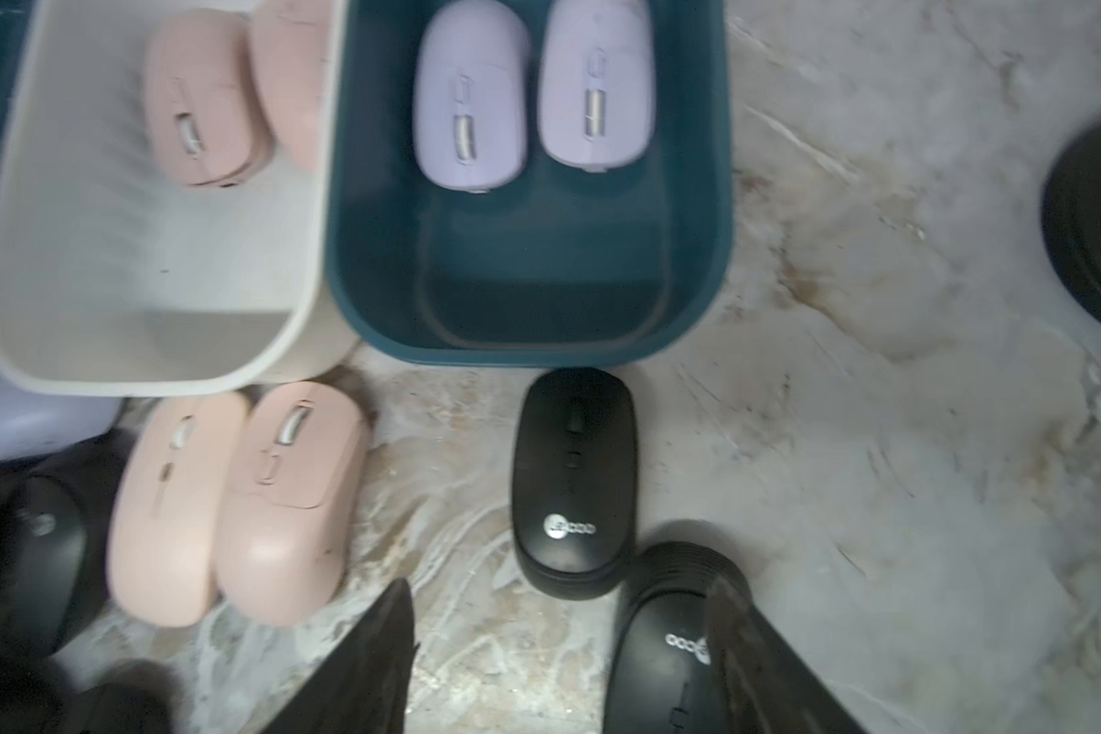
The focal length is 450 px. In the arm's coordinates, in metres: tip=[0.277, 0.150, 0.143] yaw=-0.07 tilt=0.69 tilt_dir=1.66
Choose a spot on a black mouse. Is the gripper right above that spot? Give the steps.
Black mouse: at (573, 498)
Spot straight below the gripper: (593, 530)
Gap right in the picture ≈ -0.008 m
Gap up in the picture ≈ 0.012 m
Picture right, in the arm's axes = (cos(yaw), sin(yaw)) = (cos(-0.07), sin(-0.07)) = (0.998, -0.070)
Picture up, in the arm's axes = (-sin(yaw), cos(yaw)) = (0.070, 0.998)
Move = gap right × picture right + gap up × picture up = -0.008 × (0.998, -0.070) + 0.012 × (0.070, 0.998) = (-0.007, 0.013) m
Target = tip + move = (0.277, 0.150) + (-0.007, 0.013) = (0.270, 0.163) m
Distance to move = √((-0.007)² + 0.013²) = 0.015 m
Lined up (within 0.02 m)? 0.015 < 0.02, so yes
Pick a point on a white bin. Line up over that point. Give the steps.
White bin: at (151, 287)
Spot straight below the gripper: (593, 530)
Gap right in the picture ≈ -0.257 m
Gap up in the picture ≈ 0.114 m
Picture right, in the arm's axes = (cos(yaw), sin(yaw)) = (cos(-0.07), sin(-0.07)) = (0.998, -0.070)
Picture up, in the arm's axes = (-sin(yaw), cos(yaw)) = (0.070, 0.998)
Move = gap right × picture right + gap up × picture up = -0.257 × (0.998, -0.070) + 0.114 × (0.070, 0.998) = (-0.249, 0.132) m
Target = tip + move = (0.277, 0.150) + (-0.249, 0.132) = (0.028, 0.282) m
Distance to move = √((-0.249)² + 0.132²) = 0.282 m
Lined up to begin with (within 0.02 m)? 0.282 ≥ 0.02, so no
